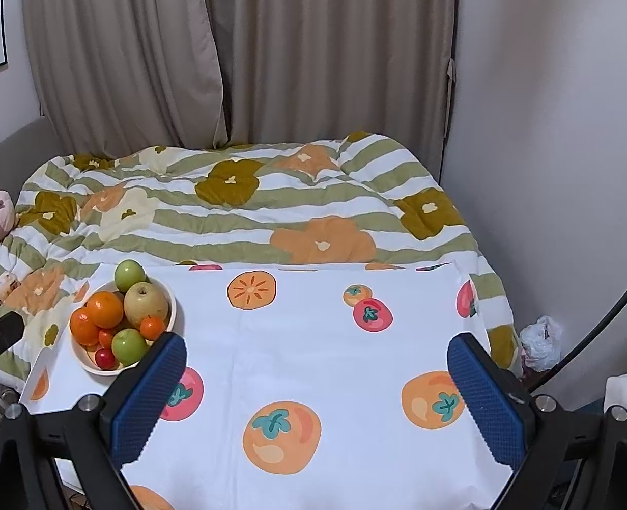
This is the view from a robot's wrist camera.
Operator: If you stretched a string from the surface at column 364, row 89 straight to the surface at column 186, row 475, how long would it be, in centimetres? Use a full sentence.
Robot: A string stretched from the surface at column 364, row 89 to the surface at column 186, row 475 would measure 146 cm.
Operator: If you stretched a string from the surface at column 352, row 258 straight to the surface at column 162, row 261, how long would it be, in centimetres? Use a full sentence.
Robot: A string stretched from the surface at column 352, row 258 to the surface at column 162, row 261 would measure 54 cm.
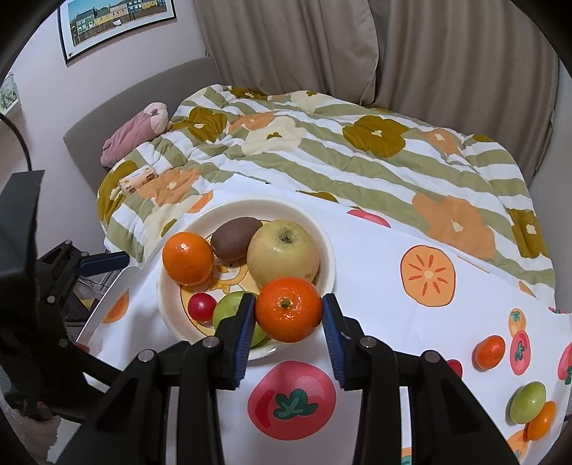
Operator: If you stretched a string from the surface at column 173, row 131 straight to the surface at column 207, row 153, how long would it be, in centimetres? Use a full sentence.
Robot: A string stretched from the surface at column 173, row 131 to the surface at column 207, row 153 would measure 26 cm.
Operator: If you stretched a string from the surface at column 179, row 280 straight to the surface at column 340, row 429, how long would it be, in centimetres? Use a full sentence.
Robot: A string stretched from the surface at column 179, row 280 to the surface at column 340, row 429 would measure 22 cm.
